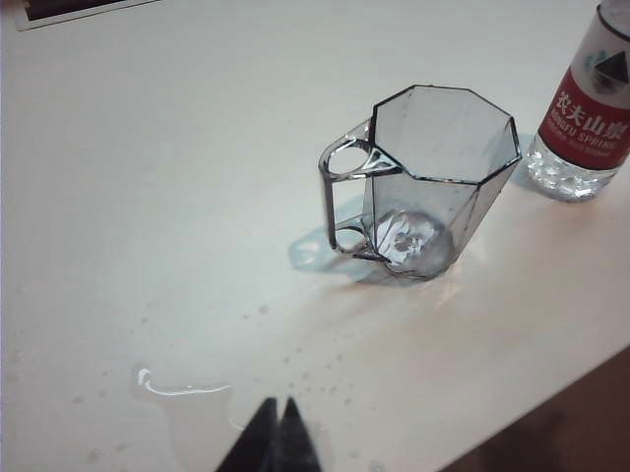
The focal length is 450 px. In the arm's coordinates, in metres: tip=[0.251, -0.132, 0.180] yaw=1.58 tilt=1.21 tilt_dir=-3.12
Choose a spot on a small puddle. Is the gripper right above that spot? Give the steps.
Small puddle: at (182, 385)
Where the gripper would land: below the picture
Offset right in the picture ≈ -0.074 m
Offset up in the picture ≈ 0.067 m
Picture right, in the arm's axes = (cos(yaw), sin(yaw)) = (cos(1.58), sin(1.58)) = (-0.009, 1.000)
Picture up, in the arm's axes = (-sin(yaw), cos(yaw)) = (-1.000, -0.009)
Move = offset right · picture right + offset up · picture up = -0.074 · (-0.009, 1.000) + 0.067 · (-1.000, -0.009) = (-0.066, -0.075) m
Target = tip + move = (0.251, -0.132) + (-0.066, -0.075) = (0.185, -0.207) m
Length of the move = √((-0.066)² + (-0.075)²) = 0.100 m
Lined up (within 0.02 m)? 0.100 ≥ 0.02, so no
